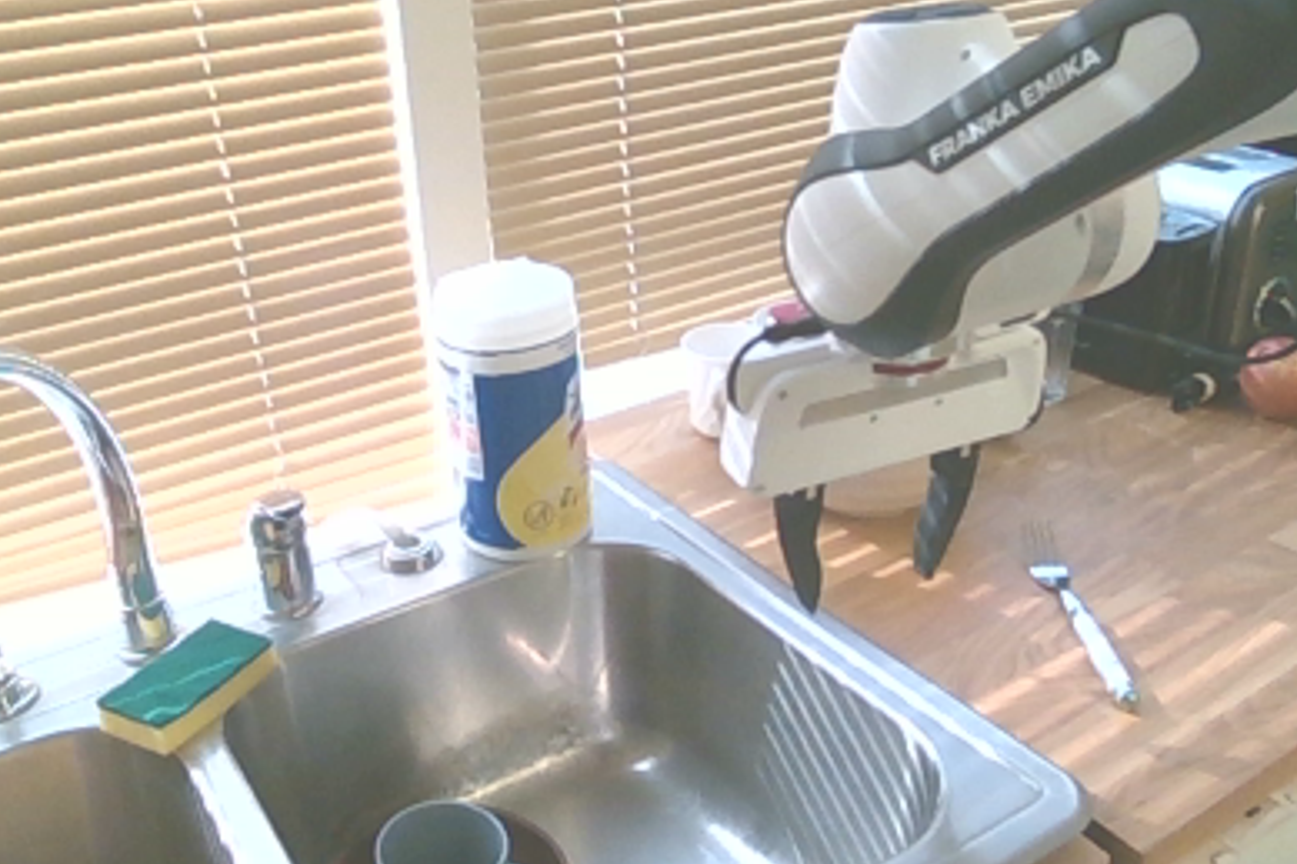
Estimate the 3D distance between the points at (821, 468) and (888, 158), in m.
0.245
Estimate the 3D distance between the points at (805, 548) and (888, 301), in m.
0.253
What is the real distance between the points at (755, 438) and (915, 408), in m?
0.103
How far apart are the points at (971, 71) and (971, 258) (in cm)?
14.3
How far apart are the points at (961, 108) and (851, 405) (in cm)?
25.5
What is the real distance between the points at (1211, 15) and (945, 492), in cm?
41.7
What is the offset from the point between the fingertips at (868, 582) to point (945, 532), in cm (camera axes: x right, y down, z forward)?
4.5, -3.2, -0.8
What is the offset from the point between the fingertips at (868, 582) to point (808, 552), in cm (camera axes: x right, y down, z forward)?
-4.5, -2.5, -4.6
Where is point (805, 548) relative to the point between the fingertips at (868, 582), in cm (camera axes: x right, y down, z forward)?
-4.7, -2.8, -4.8
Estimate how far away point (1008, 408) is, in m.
0.781
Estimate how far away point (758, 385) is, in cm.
71.0
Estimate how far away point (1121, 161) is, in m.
0.465
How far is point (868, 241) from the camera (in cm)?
55.5
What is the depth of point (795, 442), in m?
0.727
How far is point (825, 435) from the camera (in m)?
0.734
